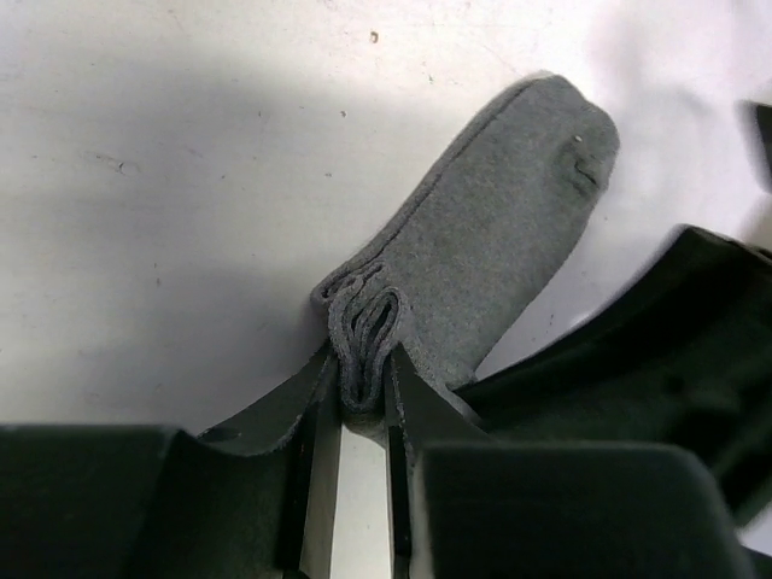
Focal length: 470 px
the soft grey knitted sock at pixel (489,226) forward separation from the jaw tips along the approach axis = 5.3 centimetres
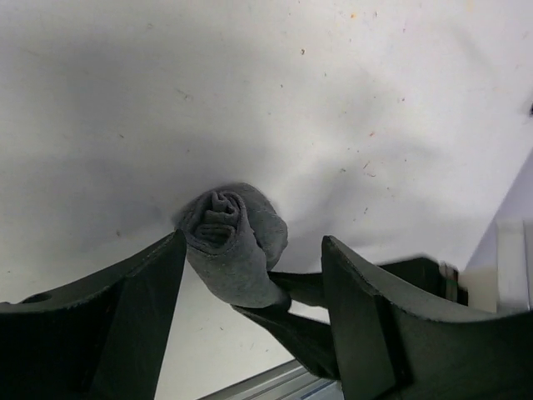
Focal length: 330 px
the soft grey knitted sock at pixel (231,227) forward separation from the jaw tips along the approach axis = 2.1 centimetres
